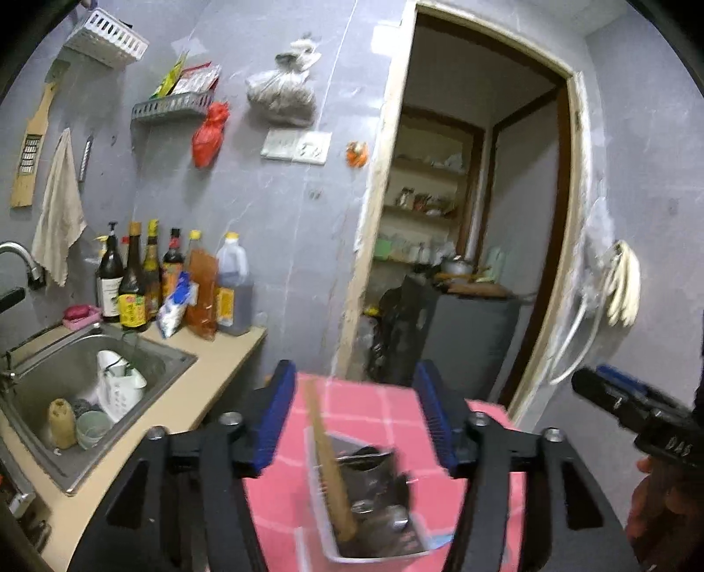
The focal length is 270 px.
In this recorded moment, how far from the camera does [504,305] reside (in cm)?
112.2

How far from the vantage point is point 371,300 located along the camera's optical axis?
2048 mm

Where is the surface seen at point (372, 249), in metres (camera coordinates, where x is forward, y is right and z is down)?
(0.715, 0.051, -0.127)

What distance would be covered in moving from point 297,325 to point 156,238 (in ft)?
1.630

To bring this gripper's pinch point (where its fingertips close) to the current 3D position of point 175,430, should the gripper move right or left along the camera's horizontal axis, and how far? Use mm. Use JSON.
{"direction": "left", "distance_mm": 259}

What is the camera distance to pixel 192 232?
24.21 inches

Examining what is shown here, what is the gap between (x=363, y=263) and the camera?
703 mm

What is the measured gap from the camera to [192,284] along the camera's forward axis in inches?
21.97

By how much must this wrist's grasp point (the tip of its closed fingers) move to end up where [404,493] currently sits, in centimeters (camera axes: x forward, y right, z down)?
(2.4, 3.6, 10.6)

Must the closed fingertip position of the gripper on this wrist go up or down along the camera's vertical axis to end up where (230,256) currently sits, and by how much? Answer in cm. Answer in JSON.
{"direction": "up", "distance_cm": 13.2}

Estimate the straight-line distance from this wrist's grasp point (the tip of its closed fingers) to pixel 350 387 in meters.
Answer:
0.396

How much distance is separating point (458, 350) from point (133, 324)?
1219 mm

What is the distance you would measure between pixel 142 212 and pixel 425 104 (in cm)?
191.8

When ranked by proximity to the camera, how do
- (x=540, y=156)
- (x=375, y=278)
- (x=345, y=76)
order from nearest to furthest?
(x=345, y=76) → (x=540, y=156) → (x=375, y=278)

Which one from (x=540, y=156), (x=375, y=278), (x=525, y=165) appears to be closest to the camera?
(x=540, y=156)

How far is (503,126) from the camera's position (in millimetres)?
1390

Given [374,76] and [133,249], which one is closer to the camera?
[133,249]

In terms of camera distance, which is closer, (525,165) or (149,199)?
(149,199)

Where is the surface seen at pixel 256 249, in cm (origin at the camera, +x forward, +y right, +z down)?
(67.3, -25.5, -12.5)

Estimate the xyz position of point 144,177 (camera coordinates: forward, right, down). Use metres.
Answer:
(0.601, -0.661, -0.380)

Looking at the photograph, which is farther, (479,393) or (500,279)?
(500,279)

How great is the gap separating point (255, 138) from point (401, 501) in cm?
77.8

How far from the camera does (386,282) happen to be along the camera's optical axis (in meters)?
2.031

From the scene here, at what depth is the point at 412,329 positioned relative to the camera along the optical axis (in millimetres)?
1316

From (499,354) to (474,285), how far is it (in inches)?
14.55

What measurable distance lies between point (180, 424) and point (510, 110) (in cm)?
220.2

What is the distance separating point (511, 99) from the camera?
1.241 metres
